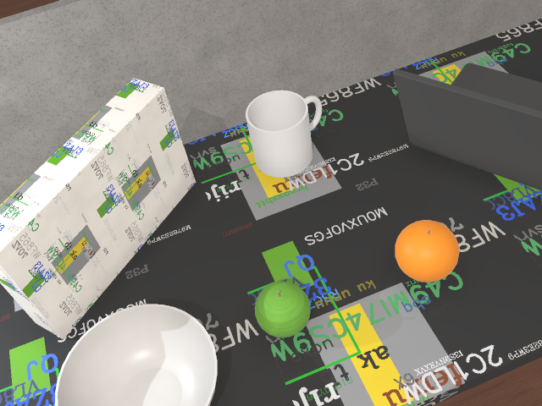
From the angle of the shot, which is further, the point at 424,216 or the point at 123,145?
the point at 424,216

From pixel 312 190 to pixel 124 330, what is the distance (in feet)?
1.105

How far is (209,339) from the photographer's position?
68.3 centimetres

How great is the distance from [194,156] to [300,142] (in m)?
0.193

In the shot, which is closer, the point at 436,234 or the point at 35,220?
the point at 35,220

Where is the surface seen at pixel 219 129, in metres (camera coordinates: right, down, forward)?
(-0.107, -0.153, 1.250)

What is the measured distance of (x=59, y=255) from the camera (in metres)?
0.723

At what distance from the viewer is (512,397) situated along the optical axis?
56.41 inches

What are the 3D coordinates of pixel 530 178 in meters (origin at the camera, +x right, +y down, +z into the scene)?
(0.355, -0.034, 0.820)

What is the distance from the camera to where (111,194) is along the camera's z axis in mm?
769

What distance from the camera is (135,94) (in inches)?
30.95

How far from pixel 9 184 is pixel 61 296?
497mm

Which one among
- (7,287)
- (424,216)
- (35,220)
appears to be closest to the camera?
(35,220)

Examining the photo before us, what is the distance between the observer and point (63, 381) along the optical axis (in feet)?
2.230

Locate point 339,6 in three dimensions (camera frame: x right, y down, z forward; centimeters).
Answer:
(13.0, -37.5, 114.0)

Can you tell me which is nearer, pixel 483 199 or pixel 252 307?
pixel 252 307

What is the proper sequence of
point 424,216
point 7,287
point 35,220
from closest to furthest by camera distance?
point 35,220, point 7,287, point 424,216

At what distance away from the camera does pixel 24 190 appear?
69.7cm

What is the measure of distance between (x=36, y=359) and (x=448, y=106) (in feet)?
2.019

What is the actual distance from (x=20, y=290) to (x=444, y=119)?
0.569 metres

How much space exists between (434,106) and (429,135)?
0.313 ft

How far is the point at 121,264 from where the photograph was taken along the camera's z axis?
32.94 inches

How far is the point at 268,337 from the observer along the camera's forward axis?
0.747 meters
